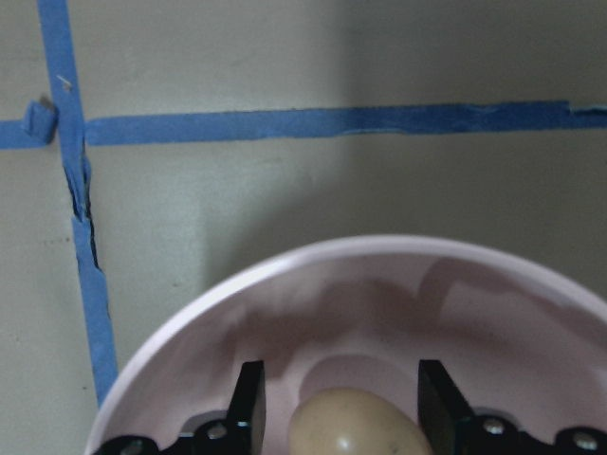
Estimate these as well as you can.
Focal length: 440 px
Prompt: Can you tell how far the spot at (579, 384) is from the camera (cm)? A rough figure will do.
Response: Looks like 17 centimeters.

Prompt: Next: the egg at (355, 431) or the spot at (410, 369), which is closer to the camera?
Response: That's the egg at (355, 431).

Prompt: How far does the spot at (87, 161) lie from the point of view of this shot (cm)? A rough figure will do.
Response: The spot at (87, 161) sits about 16 centimeters away.

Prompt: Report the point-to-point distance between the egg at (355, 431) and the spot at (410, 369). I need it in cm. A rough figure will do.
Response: Best guess: 4 centimeters.

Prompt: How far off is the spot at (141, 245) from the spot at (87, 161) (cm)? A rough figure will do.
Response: About 4 centimeters, straight-line.

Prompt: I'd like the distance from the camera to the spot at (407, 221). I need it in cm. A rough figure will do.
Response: The spot at (407, 221) sits about 16 centimeters away.

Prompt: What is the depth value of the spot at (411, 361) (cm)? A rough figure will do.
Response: Depth: 17 centimeters.

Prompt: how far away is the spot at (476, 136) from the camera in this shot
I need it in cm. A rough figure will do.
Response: The depth is 16 centimeters.

